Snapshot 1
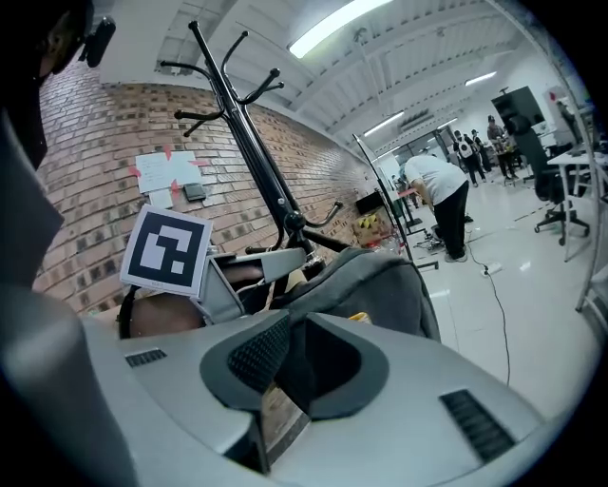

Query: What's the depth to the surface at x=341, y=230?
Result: 146.3 cm
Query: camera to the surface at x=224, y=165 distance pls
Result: 69.9 cm
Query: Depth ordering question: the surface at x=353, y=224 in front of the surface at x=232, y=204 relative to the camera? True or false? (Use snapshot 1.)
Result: false
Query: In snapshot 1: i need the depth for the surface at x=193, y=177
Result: 55.2 cm
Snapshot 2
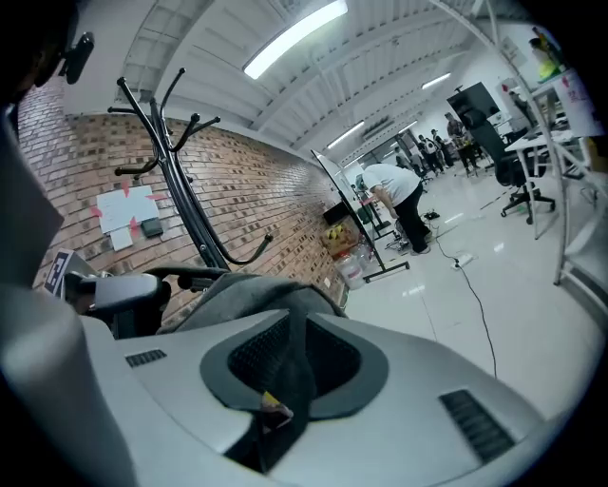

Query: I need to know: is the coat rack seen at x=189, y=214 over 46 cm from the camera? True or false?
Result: false
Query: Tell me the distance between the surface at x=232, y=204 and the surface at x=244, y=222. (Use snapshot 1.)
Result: 11.4 cm
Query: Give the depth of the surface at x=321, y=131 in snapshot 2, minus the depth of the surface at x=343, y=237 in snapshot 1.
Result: 139.1 cm
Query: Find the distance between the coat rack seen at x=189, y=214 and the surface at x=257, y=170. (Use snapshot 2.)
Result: 135.7 cm
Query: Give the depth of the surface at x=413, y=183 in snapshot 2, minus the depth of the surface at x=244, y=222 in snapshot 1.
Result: 52.5 cm
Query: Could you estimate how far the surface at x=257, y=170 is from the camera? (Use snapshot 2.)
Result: 139.4 cm
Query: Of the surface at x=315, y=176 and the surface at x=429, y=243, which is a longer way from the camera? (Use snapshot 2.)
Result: the surface at x=315, y=176
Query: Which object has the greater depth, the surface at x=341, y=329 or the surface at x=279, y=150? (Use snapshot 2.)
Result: the surface at x=279, y=150
